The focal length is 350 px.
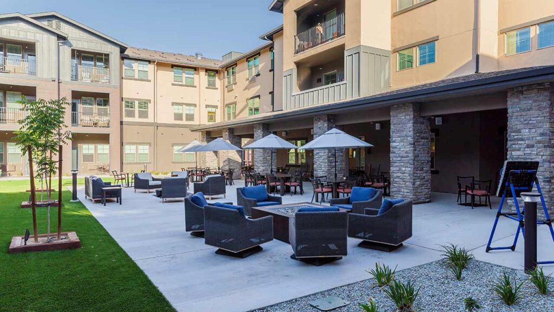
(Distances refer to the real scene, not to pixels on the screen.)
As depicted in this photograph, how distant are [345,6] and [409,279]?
14769mm

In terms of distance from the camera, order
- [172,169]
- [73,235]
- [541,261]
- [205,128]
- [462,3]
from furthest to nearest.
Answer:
[172,169]
[205,128]
[462,3]
[73,235]
[541,261]

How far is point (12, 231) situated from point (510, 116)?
12.3 meters

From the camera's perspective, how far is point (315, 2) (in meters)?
18.0

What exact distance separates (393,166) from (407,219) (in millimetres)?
6206

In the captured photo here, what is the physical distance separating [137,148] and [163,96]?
498cm

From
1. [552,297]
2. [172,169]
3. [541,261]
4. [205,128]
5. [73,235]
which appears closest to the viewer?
[552,297]

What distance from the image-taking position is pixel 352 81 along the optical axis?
15672 millimetres

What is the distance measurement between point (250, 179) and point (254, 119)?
171 inches

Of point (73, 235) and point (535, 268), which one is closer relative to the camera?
point (535, 268)

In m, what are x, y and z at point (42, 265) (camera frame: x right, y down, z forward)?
(-3.56, 1.66, 5.29)

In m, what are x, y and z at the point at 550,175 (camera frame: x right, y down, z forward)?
(6.67, 0.47, 8.49)

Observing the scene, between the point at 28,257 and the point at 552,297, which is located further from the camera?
the point at 28,257

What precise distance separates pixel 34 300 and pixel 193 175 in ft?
59.2

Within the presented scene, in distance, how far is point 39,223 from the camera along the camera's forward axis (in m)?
8.36

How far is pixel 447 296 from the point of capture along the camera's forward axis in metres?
4.32

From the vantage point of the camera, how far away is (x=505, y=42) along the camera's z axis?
1262cm

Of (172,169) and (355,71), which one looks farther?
(172,169)

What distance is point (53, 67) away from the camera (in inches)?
985

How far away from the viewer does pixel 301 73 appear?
1967 cm

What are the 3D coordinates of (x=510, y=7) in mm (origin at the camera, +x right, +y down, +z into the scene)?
(8352, -5313, 12461)

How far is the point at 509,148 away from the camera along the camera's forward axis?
9242 millimetres

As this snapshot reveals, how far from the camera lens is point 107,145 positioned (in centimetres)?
2805
